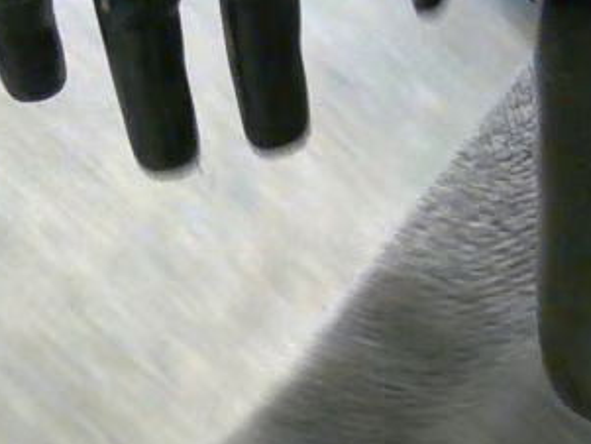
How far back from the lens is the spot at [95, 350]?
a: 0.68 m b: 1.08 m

a

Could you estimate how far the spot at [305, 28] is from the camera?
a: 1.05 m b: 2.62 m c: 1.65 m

a

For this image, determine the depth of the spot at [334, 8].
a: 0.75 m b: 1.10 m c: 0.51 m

b

